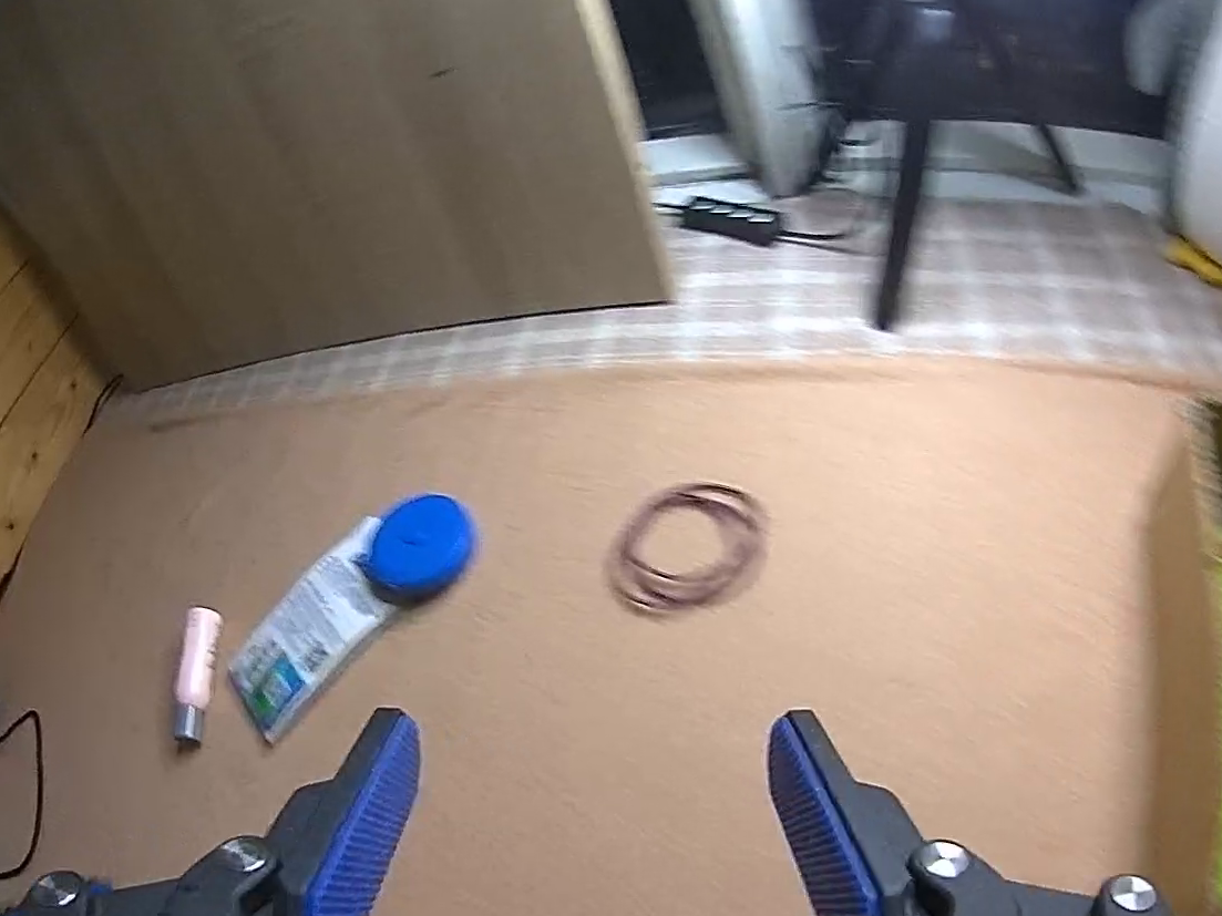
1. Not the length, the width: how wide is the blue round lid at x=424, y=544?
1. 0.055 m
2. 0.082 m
1. 0.055 m
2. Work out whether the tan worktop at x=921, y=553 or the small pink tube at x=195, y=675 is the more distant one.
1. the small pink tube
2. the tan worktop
1. the small pink tube
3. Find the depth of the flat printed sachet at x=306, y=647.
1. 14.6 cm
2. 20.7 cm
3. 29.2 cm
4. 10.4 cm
3. 29.2 cm
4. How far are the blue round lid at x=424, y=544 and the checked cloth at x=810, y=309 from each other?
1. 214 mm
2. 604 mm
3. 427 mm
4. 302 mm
1. 214 mm
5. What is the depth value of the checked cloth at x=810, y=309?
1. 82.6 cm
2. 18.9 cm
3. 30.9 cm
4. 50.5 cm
3. 30.9 cm
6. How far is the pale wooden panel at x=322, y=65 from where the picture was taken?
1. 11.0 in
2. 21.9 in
1. 11.0 in
